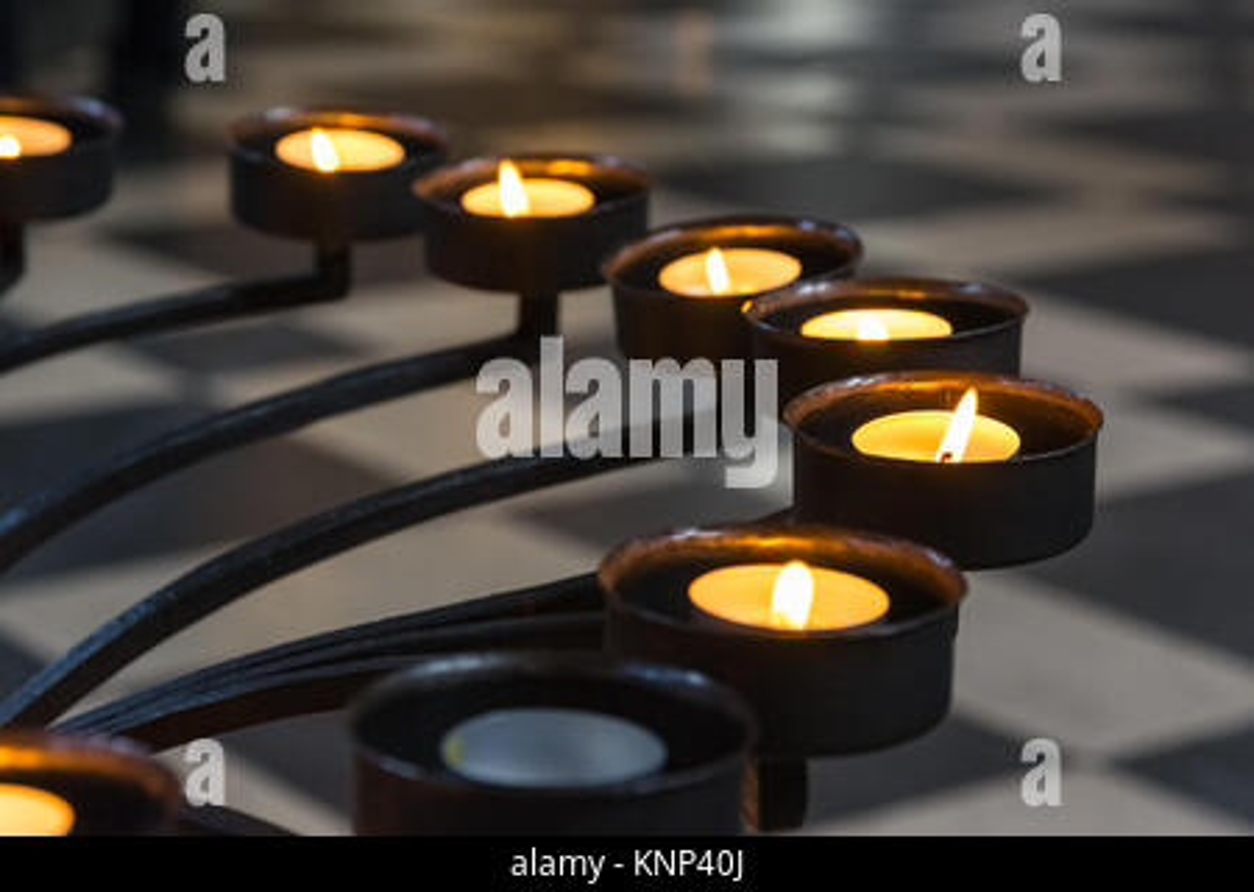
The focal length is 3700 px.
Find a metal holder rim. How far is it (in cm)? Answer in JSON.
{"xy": [561, 670], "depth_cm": 65.1}
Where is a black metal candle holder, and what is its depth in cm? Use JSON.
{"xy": [547, 809], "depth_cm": 59.2}
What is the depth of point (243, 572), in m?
0.858
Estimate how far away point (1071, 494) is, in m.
0.767
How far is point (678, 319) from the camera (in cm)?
87.9
